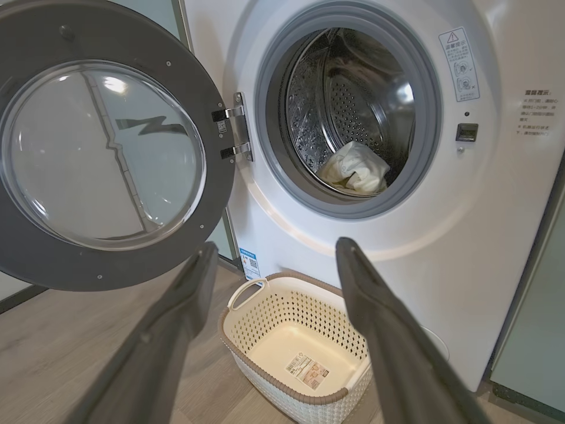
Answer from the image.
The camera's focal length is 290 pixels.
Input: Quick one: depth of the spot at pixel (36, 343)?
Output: about 77.4 centimetres
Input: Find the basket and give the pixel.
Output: (291, 347)
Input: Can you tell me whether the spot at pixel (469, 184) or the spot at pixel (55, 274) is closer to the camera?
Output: the spot at pixel (469, 184)
